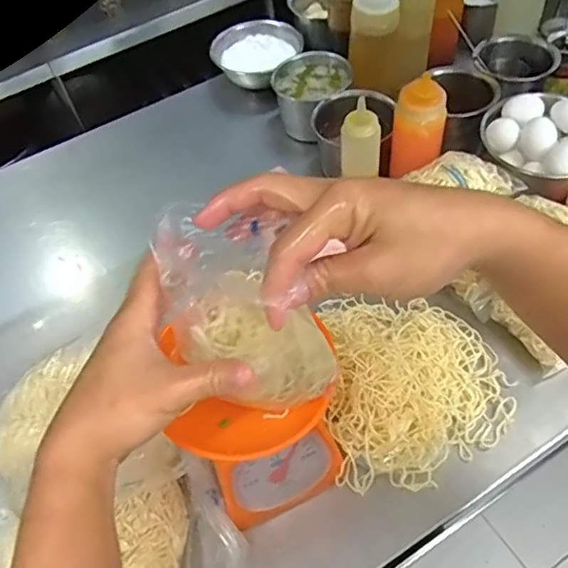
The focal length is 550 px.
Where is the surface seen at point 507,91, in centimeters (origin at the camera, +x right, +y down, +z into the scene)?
(32.6, -28.1, 80.4)

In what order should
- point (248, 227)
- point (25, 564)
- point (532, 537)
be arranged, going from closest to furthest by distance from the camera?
point (25, 564) → point (248, 227) → point (532, 537)

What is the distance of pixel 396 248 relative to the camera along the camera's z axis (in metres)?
0.285

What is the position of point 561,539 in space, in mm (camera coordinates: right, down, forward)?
(645, 595, 1280)

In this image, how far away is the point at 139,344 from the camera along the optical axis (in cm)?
34.5

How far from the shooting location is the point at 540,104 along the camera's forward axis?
702mm

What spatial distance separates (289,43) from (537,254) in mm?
781

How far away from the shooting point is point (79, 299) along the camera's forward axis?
72.9 cm

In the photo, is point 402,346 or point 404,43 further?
point 404,43

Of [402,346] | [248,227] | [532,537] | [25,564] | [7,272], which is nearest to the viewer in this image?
[25,564]

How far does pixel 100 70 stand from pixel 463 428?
182.3 centimetres

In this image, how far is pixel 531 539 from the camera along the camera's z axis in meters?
1.296

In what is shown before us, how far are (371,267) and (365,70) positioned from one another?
2.225 feet

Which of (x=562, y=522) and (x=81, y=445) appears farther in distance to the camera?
(x=562, y=522)

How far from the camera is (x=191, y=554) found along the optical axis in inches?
20.92

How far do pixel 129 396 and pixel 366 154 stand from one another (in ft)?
1.550

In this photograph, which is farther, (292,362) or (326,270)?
(292,362)

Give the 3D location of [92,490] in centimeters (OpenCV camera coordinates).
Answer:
(-10.8, 11.6, 31.1)

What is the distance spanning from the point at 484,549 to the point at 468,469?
33.83 inches

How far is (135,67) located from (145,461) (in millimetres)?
1766

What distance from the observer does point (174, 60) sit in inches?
78.41

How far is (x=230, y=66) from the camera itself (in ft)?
3.069

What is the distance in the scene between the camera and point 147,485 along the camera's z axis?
529 millimetres
